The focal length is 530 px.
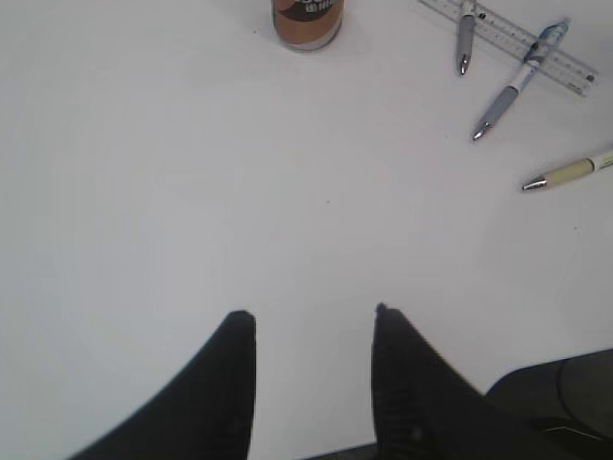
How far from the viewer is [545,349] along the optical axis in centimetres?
36.2

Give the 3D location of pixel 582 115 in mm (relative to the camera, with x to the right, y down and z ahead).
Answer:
(217, -90, 422)

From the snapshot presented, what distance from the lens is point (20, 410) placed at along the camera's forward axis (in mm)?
349

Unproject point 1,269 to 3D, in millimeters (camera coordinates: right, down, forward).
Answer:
(-214, 28, 379)

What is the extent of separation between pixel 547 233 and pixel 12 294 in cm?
37.9

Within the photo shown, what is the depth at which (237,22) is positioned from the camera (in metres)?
0.45

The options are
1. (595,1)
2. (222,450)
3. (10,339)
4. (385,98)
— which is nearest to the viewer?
(222,450)

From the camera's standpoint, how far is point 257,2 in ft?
1.51

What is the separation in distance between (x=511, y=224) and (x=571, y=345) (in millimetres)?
90

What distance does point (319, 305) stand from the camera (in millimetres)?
371

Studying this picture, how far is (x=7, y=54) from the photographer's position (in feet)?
1.45

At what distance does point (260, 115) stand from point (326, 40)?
8.4cm

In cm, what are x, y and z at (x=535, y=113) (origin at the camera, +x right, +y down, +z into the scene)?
(18.1, -9.2, 42.2)

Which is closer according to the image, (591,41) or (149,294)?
(149,294)

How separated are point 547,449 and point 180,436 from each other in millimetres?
48

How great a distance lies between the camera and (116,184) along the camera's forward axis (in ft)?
1.32

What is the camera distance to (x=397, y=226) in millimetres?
390

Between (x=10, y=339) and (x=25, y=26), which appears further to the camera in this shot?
(x=25, y=26)

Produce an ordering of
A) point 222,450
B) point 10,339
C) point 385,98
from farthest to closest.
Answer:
point 385,98
point 10,339
point 222,450

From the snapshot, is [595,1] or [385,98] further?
[595,1]

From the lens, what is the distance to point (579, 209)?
39.5 centimetres

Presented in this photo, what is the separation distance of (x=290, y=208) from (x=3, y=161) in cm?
22.2

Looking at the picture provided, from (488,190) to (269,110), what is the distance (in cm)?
18.0
